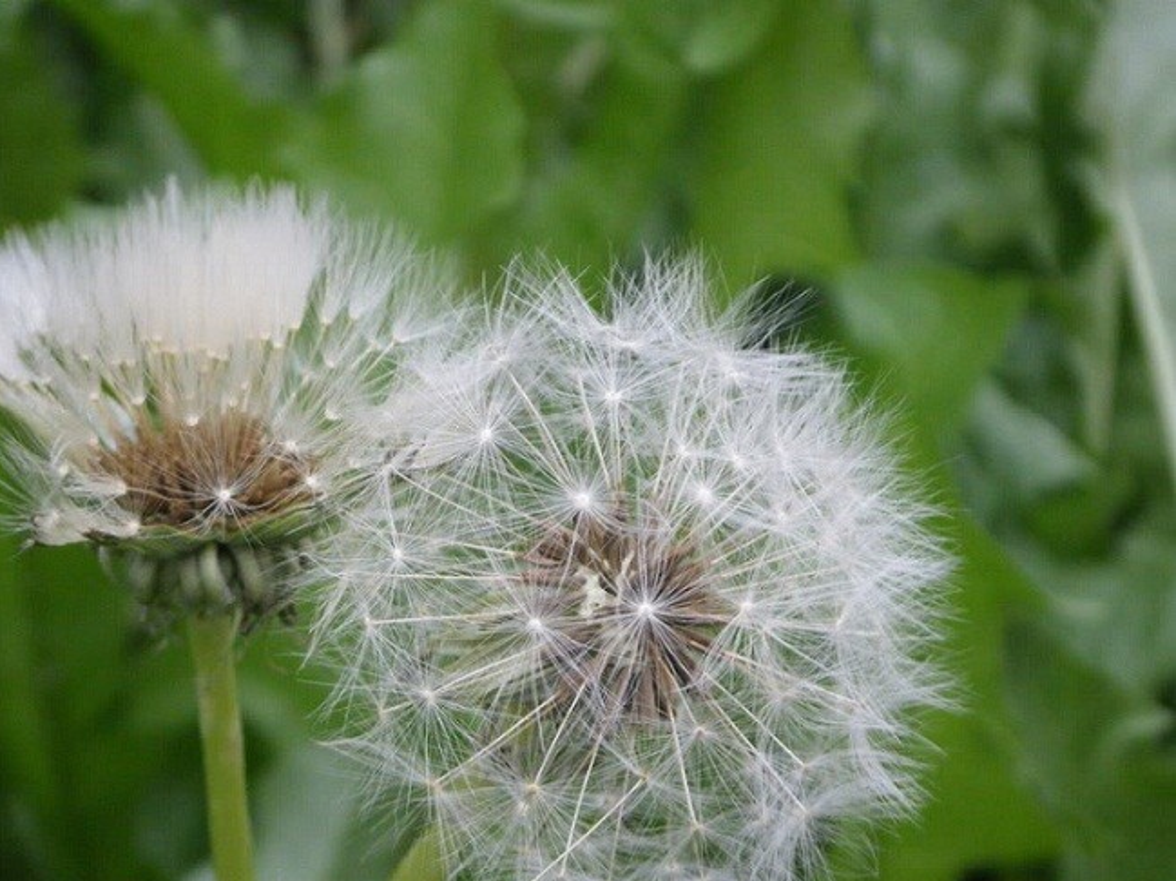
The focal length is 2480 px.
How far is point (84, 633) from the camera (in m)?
0.23
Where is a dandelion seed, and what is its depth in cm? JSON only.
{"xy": [642, 617], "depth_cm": 15.9}
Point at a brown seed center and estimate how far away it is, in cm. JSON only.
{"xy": [207, 474], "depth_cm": 16.4}
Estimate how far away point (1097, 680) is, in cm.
23.4
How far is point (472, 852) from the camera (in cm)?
16.0
